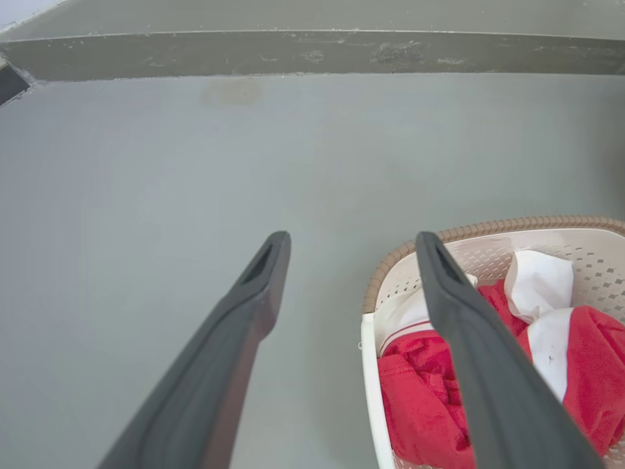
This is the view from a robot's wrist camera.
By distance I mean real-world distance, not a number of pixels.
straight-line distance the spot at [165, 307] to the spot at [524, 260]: 402 millimetres.
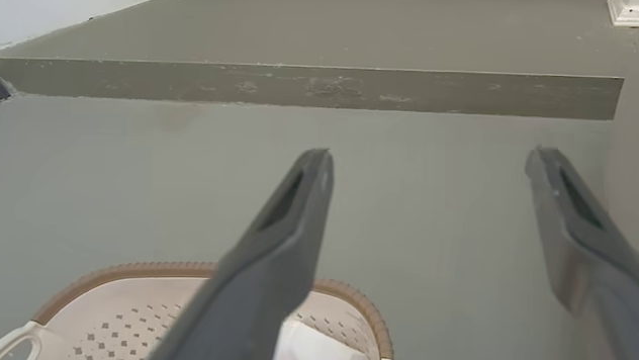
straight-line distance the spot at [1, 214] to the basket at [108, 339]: 371 millimetres.
